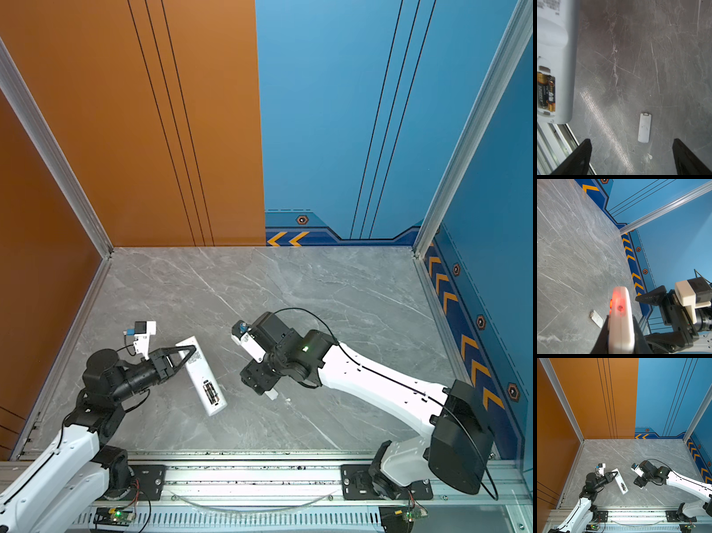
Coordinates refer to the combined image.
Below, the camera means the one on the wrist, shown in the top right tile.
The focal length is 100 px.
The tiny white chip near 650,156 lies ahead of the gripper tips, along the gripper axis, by 7.2 centimeters.
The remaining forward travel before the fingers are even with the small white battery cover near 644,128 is 10.0 centimeters.
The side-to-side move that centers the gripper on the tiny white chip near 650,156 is 4.0 centimeters right.
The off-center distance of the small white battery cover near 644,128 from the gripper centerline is 2.6 centimeters right.
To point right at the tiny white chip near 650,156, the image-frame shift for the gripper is down.
